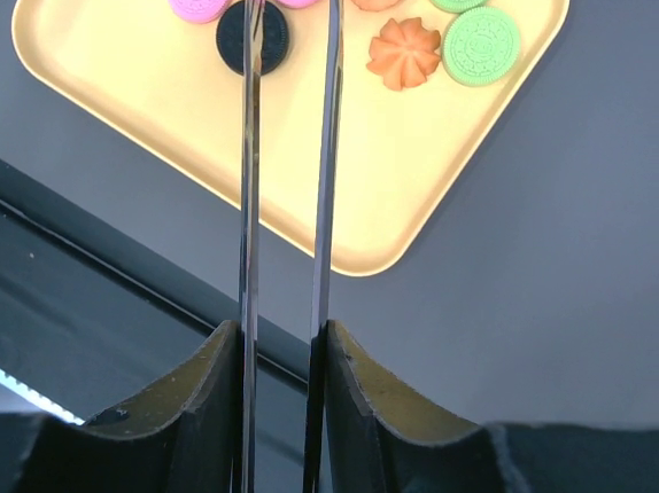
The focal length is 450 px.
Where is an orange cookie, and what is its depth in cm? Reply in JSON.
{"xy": [404, 57], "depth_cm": 26.9}
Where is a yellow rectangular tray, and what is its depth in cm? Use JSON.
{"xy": [114, 49], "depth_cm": 30.7}
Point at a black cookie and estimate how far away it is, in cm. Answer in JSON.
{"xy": [231, 23], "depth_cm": 28.2}
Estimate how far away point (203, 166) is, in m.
0.312
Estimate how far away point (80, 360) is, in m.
0.349
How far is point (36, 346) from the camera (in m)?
0.353
